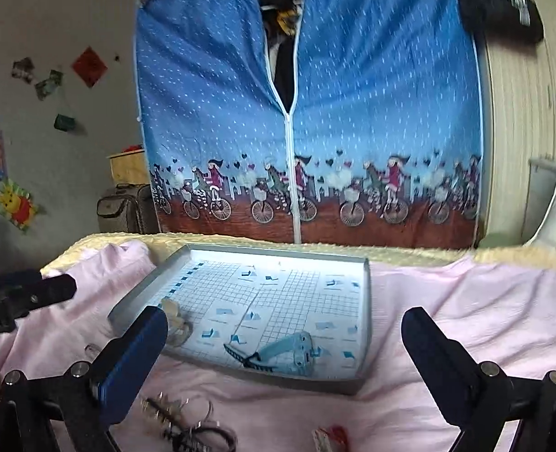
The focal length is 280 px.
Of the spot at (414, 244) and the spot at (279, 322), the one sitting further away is the spot at (414, 244).
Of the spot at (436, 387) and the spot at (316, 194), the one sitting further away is the spot at (316, 194).
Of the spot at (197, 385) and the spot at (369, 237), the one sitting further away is the spot at (369, 237).
